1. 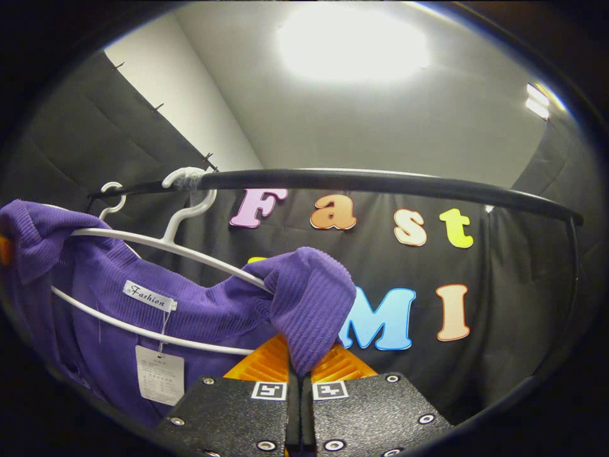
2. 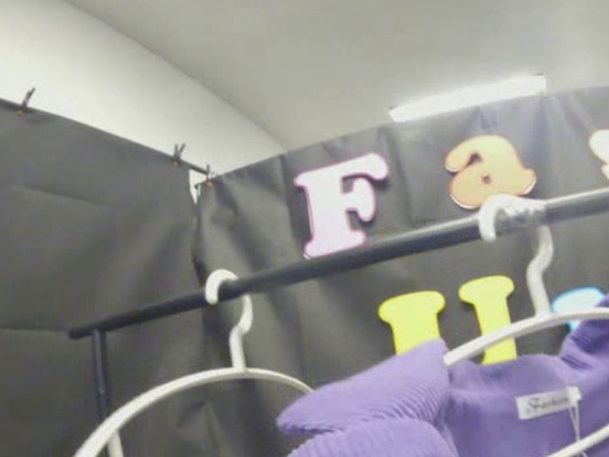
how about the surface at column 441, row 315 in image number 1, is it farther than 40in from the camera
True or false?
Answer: False.
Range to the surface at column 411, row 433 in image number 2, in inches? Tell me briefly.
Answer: Somewhere near 4.7in.
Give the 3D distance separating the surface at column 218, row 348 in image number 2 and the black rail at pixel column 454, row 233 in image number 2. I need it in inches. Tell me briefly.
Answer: 37.0in
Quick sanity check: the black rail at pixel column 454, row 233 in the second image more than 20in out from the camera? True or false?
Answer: False.
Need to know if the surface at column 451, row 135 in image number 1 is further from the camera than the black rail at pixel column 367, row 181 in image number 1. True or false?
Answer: True.
